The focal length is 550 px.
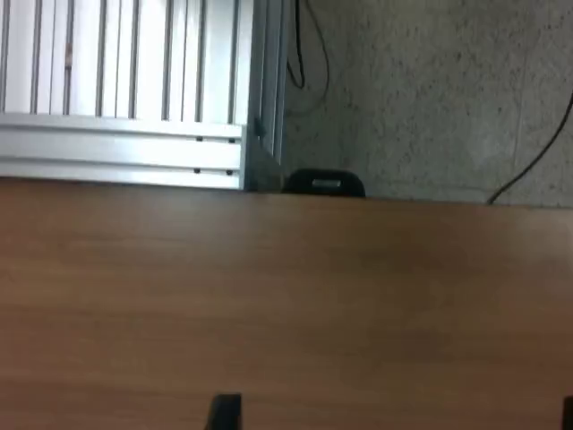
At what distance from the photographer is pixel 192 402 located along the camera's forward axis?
1.851 feet

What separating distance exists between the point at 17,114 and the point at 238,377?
1.085ft

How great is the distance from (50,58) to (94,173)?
0.384 feet

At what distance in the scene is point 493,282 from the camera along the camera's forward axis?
551mm

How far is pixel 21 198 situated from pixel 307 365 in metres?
0.339

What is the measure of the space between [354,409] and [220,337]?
6.09 inches

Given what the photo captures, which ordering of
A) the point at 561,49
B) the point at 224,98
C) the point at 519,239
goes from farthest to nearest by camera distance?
the point at 561,49 > the point at 519,239 > the point at 224,98

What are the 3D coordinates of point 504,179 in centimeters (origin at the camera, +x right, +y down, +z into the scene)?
(54.0, -9.2, 136.1)

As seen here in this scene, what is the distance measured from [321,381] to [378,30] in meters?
1.036

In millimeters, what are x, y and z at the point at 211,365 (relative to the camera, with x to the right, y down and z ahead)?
(-76, 152, 562)

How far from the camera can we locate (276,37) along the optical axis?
108.1 cm

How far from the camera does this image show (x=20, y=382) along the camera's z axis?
1.872 feet

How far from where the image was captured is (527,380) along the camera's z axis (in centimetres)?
55.3

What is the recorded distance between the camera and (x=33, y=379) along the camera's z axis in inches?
22.43

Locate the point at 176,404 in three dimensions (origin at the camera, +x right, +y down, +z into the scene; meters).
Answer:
(-0.111, 0.192, 0.565)

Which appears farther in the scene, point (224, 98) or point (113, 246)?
point (113, 246)

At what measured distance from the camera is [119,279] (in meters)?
0.563

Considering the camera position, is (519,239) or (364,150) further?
(364,150)

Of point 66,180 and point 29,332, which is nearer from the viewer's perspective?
point 66,180

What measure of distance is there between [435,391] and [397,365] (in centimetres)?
4.6

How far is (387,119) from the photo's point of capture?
136.4 cm

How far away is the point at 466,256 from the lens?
1.809 ft

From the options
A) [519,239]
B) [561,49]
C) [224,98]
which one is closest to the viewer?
[224,98]
